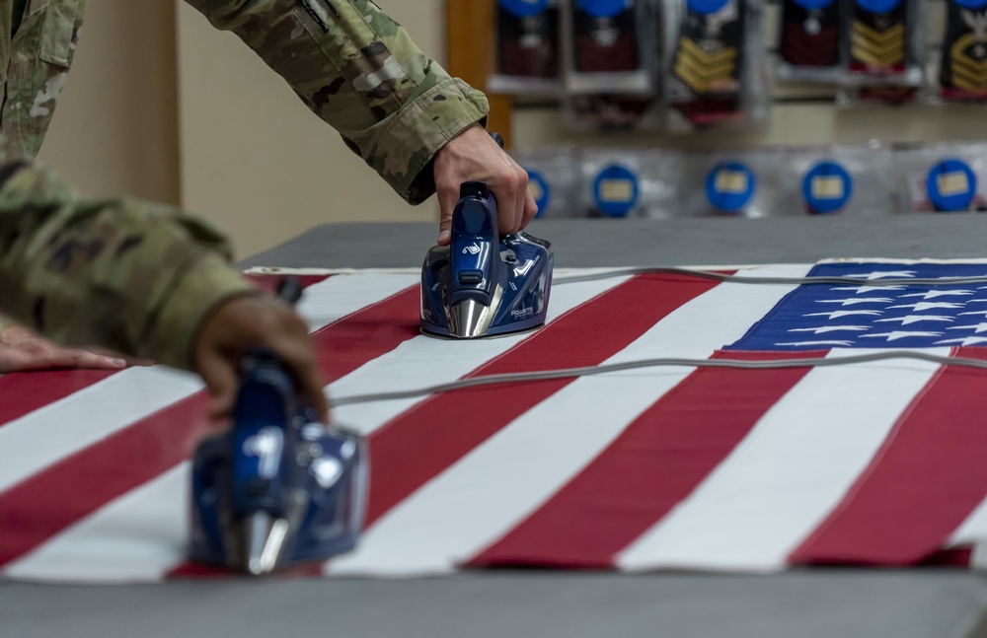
what depth is the clear plastic bag seen at [834, 180] at
Answer:
Somewhere near 2.29 m.
